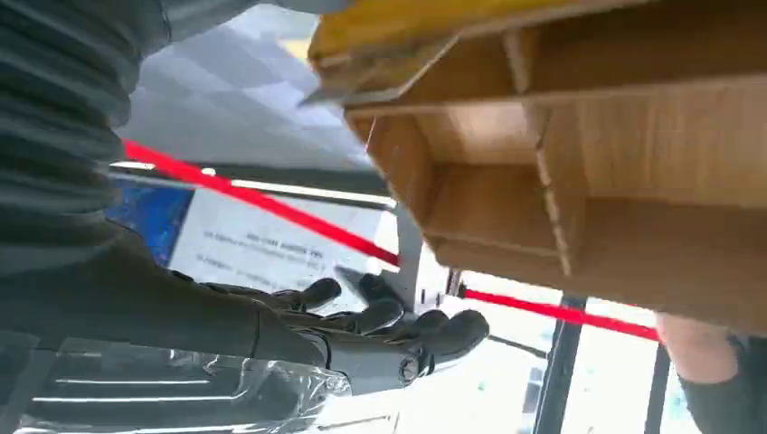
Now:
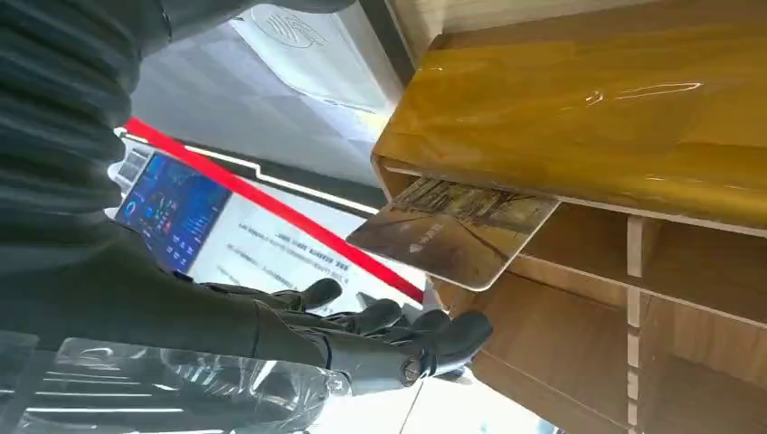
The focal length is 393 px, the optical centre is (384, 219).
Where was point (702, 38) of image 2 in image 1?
out of view
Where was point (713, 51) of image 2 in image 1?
out of view
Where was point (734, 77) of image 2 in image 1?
out of view
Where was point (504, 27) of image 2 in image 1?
out of view
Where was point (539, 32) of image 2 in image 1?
out of view
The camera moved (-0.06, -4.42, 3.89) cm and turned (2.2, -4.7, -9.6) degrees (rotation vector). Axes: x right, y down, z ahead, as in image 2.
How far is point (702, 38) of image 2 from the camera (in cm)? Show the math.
In image 1: out of view, so can't triangulate
Depth by eye ≈ 10.3 cm
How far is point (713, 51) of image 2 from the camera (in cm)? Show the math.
In image 1: out of view, so can't triangulate
Depth by eye ≈ 9.9 cm
